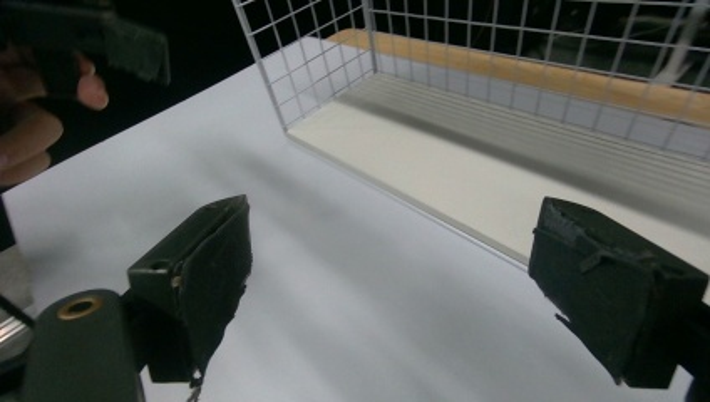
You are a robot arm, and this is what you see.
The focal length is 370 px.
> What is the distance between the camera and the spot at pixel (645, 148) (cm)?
~29.3cm
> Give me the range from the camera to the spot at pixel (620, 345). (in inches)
~2.6in
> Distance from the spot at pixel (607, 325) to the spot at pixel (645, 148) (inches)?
~11.8in
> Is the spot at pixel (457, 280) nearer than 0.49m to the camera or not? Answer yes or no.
yes
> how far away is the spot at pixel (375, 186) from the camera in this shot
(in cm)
~34.0cm
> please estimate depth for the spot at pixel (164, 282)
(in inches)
~2.4in
